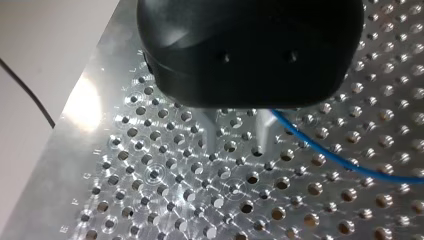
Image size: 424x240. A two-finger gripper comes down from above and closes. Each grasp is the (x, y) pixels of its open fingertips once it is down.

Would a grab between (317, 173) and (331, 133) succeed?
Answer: Yes

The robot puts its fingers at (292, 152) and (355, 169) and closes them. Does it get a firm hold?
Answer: No

